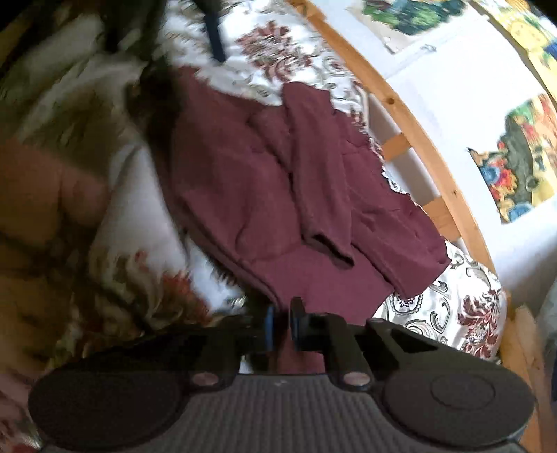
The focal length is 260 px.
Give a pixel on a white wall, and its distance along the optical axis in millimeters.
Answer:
(453, 115), 537 millimeters

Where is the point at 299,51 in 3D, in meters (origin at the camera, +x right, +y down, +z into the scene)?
(0.038, -0.437, 0.472)

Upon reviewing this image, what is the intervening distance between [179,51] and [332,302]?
1.289ft

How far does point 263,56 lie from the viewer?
420mm

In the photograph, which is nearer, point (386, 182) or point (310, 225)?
point (310, 225)

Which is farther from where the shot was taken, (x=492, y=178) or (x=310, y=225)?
(x=492, y=178)

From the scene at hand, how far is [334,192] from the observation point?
34.2 centimetres

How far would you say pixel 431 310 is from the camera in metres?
0.36

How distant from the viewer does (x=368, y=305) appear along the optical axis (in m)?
0.30

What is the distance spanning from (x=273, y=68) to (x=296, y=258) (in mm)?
418

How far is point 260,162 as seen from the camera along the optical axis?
27.7cm

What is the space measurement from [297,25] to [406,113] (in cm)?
34.9

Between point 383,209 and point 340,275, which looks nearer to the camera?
point 340,275

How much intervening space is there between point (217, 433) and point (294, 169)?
0.33 metres

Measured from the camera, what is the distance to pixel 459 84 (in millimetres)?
496

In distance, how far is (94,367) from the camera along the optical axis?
5.0 centimetres

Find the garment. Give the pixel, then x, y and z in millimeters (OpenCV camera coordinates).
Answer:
(265, 195), at (-17, -47, 246)

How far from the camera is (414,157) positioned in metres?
0.59

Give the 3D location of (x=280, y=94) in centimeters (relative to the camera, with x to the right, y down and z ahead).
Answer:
(-0.4, -28.6, 43.9)
